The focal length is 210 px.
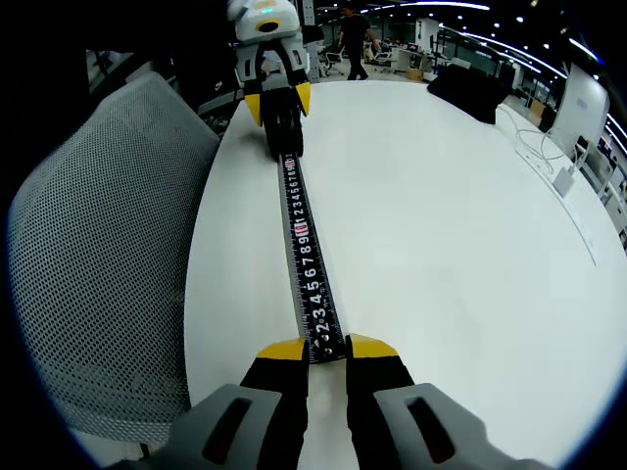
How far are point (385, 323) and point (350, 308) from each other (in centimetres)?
2.7

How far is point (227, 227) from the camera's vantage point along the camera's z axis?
0.19 meters

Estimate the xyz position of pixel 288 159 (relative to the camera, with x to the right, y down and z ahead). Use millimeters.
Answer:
(-39, -97, 233)

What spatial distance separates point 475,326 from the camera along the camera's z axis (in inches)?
4.67

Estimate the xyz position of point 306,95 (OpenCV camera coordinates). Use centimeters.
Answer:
(-2.0, -18.9, 22.2)

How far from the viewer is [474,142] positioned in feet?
0.88

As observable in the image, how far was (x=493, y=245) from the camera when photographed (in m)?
0.16

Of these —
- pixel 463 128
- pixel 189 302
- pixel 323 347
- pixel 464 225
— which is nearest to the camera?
pixel 323 347

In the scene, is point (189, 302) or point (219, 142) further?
point (219, 142)

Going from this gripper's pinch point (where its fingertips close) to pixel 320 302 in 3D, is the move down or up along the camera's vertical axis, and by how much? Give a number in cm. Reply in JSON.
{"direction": "up", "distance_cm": 2.0}

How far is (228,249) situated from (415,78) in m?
4.82

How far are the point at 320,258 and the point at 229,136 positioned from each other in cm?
31.1

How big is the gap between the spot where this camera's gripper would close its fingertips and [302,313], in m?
0.02

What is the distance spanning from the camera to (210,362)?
0.12 meters

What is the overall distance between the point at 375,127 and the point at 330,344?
30.7 centimetres

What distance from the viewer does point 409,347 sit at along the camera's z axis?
120 mm

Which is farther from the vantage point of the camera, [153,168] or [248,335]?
[153,168]

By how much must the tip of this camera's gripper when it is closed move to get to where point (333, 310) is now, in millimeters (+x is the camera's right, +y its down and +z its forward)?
(4, -15, 7)

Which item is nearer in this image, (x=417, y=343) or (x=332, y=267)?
(x=417, y=343)

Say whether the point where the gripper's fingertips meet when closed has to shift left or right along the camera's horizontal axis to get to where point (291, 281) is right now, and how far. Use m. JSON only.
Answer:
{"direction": "left", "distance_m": 0.027}

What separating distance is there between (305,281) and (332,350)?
0.173ft

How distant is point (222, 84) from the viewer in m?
0.77

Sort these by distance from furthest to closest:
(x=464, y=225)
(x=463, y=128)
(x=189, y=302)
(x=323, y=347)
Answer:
(x=463, y=128) > (x=464, y=225) > (x=189, y=302) > (x=323, y=347)

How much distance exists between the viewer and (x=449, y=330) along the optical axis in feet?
0.40

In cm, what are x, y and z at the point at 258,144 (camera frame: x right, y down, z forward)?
(-9.7, -14.7, 28.4)

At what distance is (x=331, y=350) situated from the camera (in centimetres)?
11.6

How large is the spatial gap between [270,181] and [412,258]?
0.559 ft
